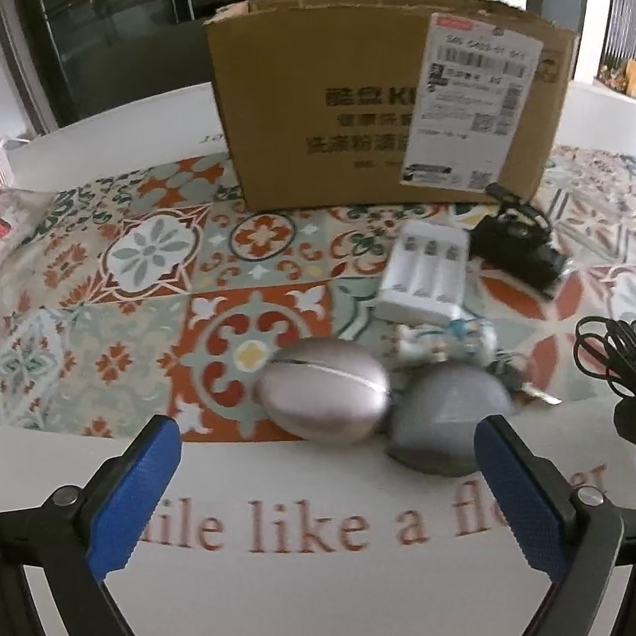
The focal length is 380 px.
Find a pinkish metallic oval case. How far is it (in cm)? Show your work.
Position in the image: (326, 397)
Edges: (255, 380), (390, 400)
Apparent size = sqrt((390 - 255)**2 + (400 - 380)**2) = 136 px
Actual size ~ 6.3 cm
Distance from the camera = focal length * actual size / apparent size = 380 * 6.3 / 136 = 17.6 cm
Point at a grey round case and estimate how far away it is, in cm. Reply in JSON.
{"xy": [447, 419], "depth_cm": 14.8}
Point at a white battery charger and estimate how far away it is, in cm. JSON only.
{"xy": [426, 273], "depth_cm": 22.3}
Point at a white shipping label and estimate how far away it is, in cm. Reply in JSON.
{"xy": [472, 103], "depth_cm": 19.7}
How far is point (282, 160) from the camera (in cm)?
23.7
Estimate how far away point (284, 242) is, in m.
0.26
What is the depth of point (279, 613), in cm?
12.6
